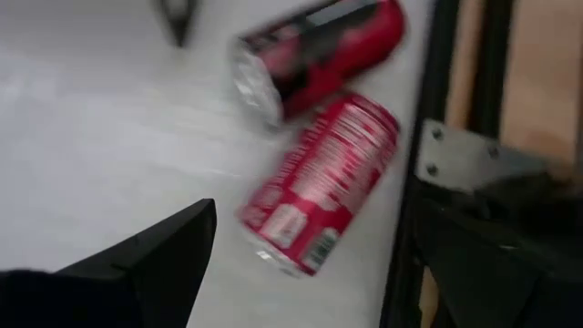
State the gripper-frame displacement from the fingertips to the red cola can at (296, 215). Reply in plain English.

Roughly 0.7 centimeters to the left, 3.5 centimeters down and 5.8 centimeters forward.

